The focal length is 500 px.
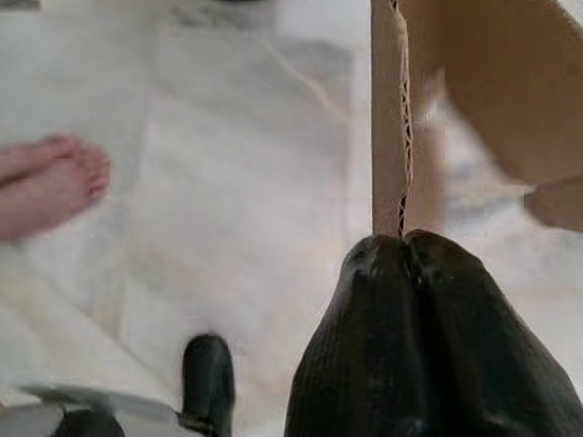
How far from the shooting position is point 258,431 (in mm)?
669

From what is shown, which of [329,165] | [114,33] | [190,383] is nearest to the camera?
[190,383]

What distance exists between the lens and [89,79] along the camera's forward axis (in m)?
0.863

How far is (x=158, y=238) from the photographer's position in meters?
0.755

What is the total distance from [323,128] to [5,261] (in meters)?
0.540

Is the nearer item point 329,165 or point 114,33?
point 329,165

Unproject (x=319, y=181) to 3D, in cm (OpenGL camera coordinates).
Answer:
(4.1, 5.2, -71.5)

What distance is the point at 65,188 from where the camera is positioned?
30.66 inches

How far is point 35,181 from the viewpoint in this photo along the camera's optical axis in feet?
2.534

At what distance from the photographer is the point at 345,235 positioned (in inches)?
27.20

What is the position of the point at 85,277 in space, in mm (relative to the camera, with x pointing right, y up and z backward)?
(-307, -89, -772)

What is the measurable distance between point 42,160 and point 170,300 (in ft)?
0.974

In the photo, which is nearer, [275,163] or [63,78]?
[275,163]

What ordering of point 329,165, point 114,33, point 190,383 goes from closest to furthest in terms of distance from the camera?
point 190,383 → point 329,165 → point 114,33

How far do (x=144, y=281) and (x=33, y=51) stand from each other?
18.71 inches

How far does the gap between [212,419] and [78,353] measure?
0.267 m

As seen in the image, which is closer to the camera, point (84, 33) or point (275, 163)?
point (275, 163)

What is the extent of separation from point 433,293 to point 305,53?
2.430 ft

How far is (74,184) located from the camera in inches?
30.78

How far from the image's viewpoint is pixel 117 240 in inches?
30.36

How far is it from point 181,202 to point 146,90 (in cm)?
21.0

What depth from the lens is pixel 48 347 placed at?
0.765 metres

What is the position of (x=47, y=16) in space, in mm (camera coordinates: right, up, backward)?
(-427, 355, -906)
